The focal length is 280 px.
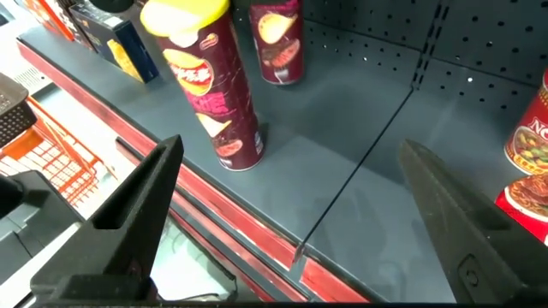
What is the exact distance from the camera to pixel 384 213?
1.046 feet

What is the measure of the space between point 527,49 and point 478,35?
50 mm

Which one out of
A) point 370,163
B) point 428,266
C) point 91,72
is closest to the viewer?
point 428,266

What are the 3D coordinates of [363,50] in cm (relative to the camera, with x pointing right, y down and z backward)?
(14.1, -15.5, -43.8)

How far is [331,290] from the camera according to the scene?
0.298 metres

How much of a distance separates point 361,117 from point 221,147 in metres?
0.206

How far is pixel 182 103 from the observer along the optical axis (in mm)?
470

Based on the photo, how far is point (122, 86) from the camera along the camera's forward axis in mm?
521

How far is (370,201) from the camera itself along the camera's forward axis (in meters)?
0.329

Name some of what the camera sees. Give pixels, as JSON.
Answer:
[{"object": "orange cart basket", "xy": [43, 162]}]

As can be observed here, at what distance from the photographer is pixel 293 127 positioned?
1.342 ft

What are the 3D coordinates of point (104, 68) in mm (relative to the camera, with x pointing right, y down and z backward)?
(-338, -165, -566)

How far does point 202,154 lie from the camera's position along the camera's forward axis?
1.316 feet

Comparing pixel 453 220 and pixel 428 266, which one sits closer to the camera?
pixel 453 220

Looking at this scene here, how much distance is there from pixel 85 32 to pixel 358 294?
662mm

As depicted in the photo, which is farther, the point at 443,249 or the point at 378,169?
the point at 378,169

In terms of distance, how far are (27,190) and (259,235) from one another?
470 millimetres

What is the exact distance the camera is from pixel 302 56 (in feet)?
1.362
